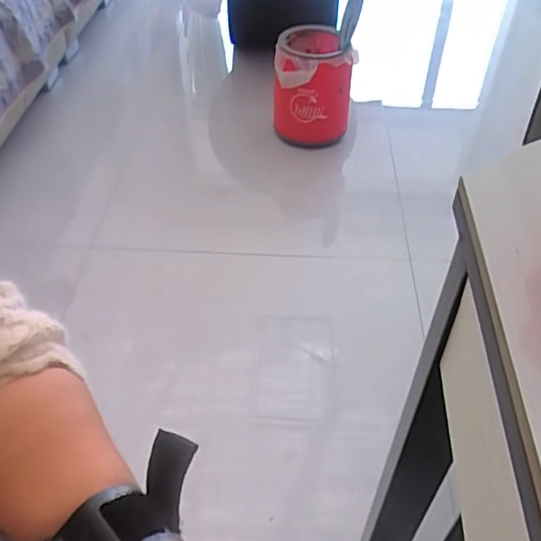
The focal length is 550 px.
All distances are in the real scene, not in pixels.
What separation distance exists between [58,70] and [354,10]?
112.4 centimetres

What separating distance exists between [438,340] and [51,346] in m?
0.310

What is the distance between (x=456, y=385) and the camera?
1.460ft

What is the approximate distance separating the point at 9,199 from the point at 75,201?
0.191 metres

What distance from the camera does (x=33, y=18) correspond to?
1.726m

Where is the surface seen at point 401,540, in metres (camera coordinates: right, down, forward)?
(0.181, 0.375, 0.764)

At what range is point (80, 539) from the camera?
21.7 cm

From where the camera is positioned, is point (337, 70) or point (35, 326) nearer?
point (35, 326)

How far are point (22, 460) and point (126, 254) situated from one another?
1.250 metres

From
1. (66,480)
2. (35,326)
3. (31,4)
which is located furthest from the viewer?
(31,4)

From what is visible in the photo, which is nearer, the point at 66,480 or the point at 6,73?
the point at 66,480

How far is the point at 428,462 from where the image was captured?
0.697 meters

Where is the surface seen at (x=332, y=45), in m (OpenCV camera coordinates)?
(0.195, -0.710, 1.740)

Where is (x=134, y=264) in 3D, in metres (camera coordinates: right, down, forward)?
(-0.364, -0.016, 1.477)

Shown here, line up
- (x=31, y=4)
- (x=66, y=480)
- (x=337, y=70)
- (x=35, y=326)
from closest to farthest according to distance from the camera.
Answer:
1. (x=66, y=480)
2. (x=35, y=326)
3. (x=337, y=70)
4. (x=31, y=4)

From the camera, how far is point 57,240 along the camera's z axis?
1537 millimetres

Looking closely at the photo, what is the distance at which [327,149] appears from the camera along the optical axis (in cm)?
174.9

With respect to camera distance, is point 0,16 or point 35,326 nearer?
point 35,326

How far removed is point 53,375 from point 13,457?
44 millimetres

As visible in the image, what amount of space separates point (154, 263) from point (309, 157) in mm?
662

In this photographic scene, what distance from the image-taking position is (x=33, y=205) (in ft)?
5.142

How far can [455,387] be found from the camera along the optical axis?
44.5 centimetres

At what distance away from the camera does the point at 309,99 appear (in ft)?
5.214
